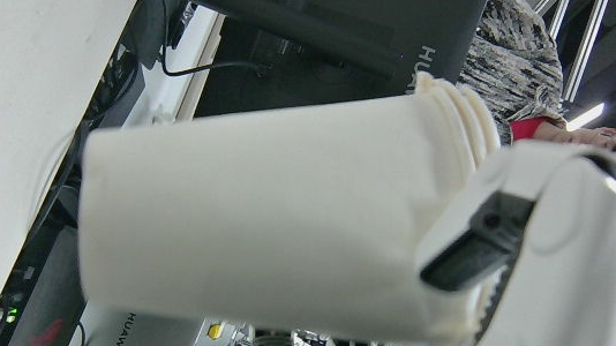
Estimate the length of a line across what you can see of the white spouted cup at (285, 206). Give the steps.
Physical size ≈ 8.1 cm
Edges: (273, 327), (295, 108)
Size in pixels = √((295 − 273)² + (327 − 108)²) = 220 px
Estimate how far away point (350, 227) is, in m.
0.168
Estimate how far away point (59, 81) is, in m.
0.437
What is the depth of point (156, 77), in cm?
72.1
